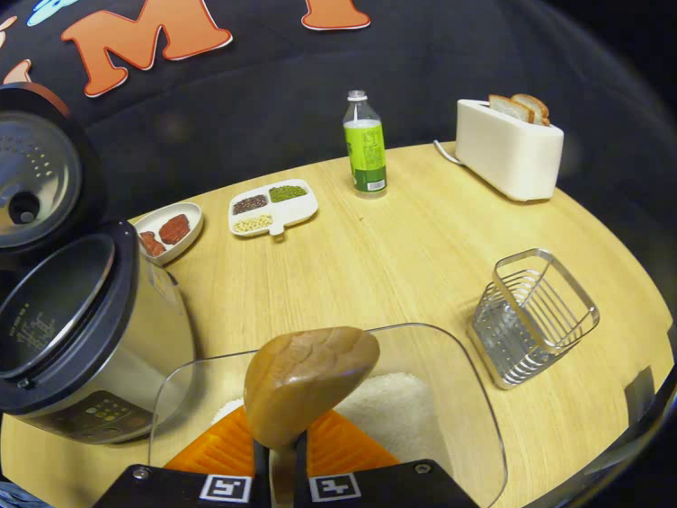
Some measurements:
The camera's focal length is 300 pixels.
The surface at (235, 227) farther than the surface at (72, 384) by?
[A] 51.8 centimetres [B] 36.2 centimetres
B
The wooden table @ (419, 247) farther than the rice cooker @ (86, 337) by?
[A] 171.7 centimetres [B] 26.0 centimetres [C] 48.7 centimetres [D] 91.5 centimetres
B
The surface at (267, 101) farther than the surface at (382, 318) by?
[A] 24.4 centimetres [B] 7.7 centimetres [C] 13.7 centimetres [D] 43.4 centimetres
A
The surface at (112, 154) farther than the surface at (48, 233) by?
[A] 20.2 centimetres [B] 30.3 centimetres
B
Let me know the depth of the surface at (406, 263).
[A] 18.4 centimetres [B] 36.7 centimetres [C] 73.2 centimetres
B
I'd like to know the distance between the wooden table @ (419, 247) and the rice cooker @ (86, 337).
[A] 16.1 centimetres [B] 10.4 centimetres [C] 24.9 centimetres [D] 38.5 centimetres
D
